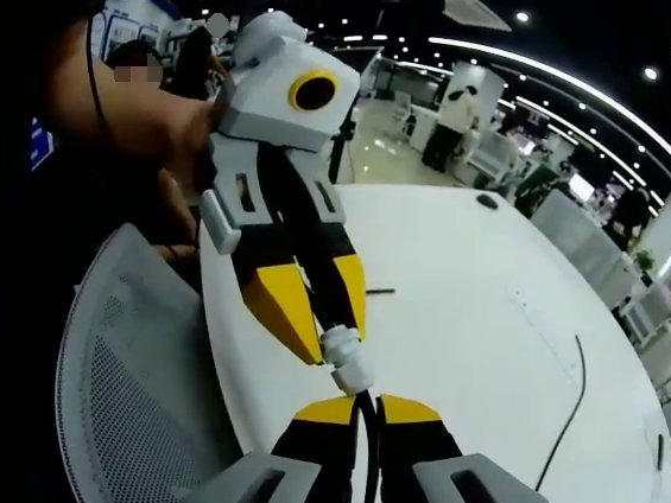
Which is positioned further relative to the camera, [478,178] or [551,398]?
[478,178]

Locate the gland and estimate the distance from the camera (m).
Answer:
(345, 360), 0.102 m

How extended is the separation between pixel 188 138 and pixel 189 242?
70.4 cm

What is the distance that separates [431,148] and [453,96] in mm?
898

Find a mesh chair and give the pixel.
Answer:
(134, 395)

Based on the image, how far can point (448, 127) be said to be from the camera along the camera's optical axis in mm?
2962

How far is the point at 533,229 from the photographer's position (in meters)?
0.820

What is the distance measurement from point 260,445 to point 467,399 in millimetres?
283

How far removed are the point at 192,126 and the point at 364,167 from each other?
3030mm

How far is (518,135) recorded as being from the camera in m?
2.513

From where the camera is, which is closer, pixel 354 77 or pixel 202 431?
pixel 354 77

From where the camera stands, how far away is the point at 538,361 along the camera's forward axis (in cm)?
33.4

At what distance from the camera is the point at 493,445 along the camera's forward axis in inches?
8.55

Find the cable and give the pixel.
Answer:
(372,452)

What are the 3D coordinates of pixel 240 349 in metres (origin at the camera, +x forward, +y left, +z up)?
(0.292, 0.126, -0.123)

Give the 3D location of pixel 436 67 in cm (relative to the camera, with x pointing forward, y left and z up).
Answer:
(446.0, -223.4, 450.8)

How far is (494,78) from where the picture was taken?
150.34 inches

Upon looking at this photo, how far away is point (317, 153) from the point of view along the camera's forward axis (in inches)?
6.18

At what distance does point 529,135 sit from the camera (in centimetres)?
245.0

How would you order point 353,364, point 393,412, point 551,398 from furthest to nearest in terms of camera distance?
1. point 551,398
2. point 353,364
3. point 393,412
